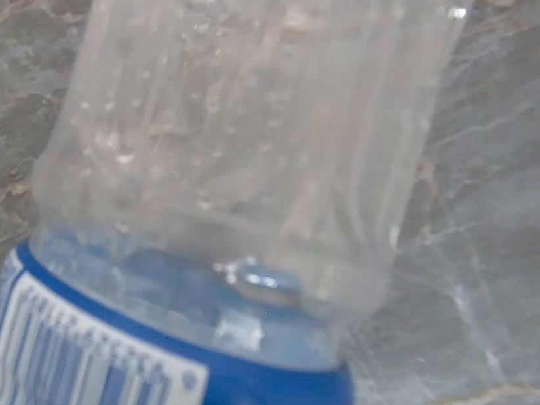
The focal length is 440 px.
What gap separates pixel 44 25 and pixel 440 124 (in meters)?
0.106

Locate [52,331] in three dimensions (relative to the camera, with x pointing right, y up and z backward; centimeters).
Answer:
(-2.9, -1.7, -5.5)

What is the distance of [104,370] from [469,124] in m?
0.107

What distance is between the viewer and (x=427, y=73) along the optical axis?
0.127 meters

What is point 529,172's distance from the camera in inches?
5.20

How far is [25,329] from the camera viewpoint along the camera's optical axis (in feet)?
0.182

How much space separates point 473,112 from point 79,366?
111 mm

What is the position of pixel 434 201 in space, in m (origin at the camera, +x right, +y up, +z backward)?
(0.037, 0.000, -0.129)

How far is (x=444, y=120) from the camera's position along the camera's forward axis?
128 mm

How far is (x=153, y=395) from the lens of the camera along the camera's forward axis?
0.054 metres

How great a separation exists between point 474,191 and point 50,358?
10.9 cm

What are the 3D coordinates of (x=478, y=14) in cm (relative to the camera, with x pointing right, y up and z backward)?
(4.7, 4.3, -12.8)

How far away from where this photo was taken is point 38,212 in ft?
0.366

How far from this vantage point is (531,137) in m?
0.132

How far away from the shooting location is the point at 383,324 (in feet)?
0.421

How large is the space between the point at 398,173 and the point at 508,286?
0.035 metres

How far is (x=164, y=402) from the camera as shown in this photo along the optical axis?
5.5cm
